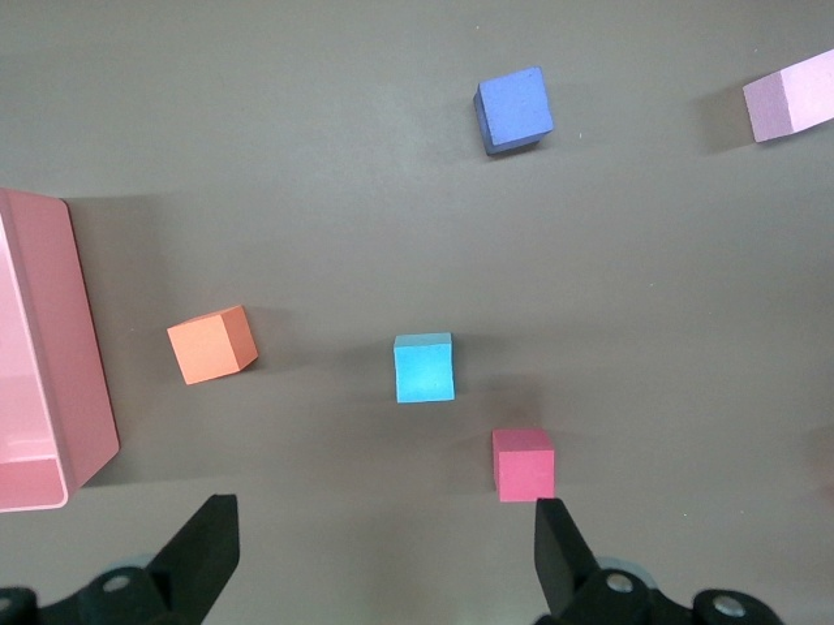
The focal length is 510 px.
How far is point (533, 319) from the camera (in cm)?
56.3
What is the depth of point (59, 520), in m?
0.622
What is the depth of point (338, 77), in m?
0.521
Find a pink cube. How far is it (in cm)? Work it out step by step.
Position in the image: (523, 452)
Endpoints: (523, 430), (523, 500)
Span in the image = 500 − 430 = 70 px
Real span ≈ 7.5 cm
Distance from the camera = focal length × real span / span in the image = 510 × 7.5 / 70 = 54.6 cm
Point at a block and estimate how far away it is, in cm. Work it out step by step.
Position in the image: (213, 344)
Endpoints: (176, 357), (250, 334)
Span in the image = √((250 − 176)² + (357 − 334)²) = 77 px
Real span ≈ 7.7 cm
Distance from the camera = focal length × real span / span in the image = 510 × 7.7 / 77 = 51.0 cm
